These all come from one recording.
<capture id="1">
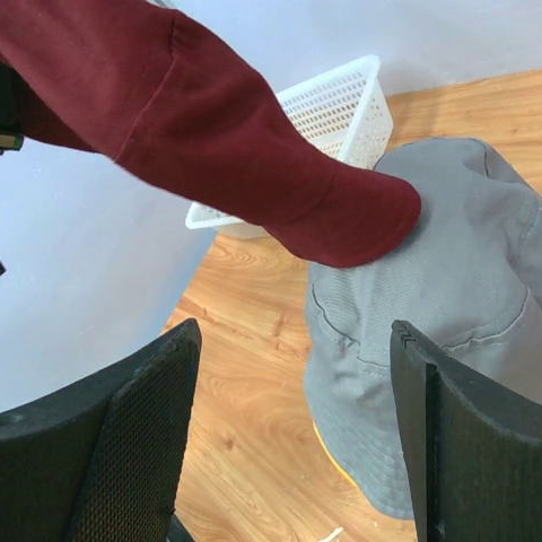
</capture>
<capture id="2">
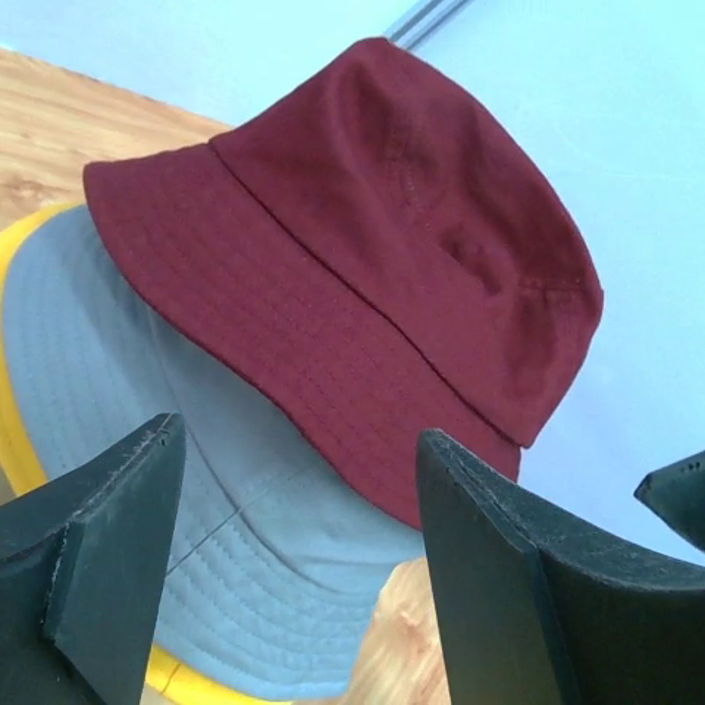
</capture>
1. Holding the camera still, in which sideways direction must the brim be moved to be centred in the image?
Right
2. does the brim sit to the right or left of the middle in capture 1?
Right
